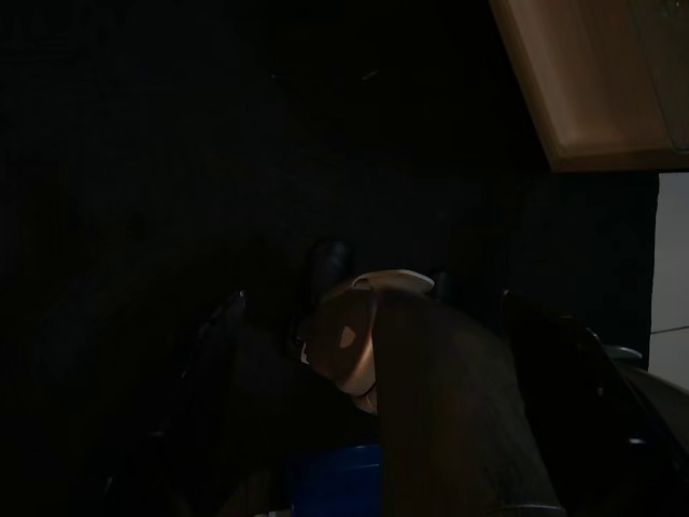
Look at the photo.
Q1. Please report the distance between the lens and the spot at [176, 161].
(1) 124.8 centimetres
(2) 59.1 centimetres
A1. 2

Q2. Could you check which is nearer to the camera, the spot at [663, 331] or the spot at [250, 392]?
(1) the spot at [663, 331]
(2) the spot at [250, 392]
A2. 2

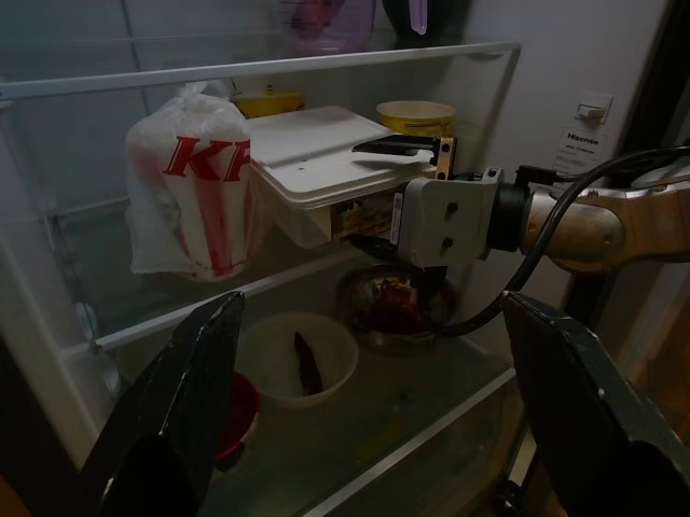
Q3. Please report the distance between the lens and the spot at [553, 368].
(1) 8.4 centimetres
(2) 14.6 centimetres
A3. 1

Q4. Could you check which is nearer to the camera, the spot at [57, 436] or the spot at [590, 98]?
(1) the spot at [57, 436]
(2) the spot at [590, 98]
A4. 1

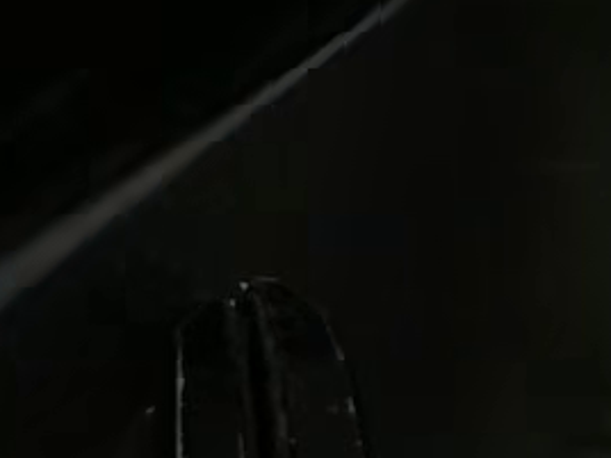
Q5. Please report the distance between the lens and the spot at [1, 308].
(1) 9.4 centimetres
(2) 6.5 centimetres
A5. 1

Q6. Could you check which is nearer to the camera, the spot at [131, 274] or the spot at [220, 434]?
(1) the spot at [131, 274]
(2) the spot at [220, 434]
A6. 2

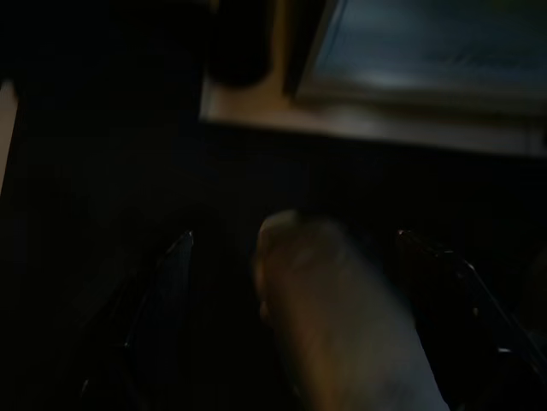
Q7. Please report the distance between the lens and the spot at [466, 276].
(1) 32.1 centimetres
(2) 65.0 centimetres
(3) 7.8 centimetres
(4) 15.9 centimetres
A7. 3

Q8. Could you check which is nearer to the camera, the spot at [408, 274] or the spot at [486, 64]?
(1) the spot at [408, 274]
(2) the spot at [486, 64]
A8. 1

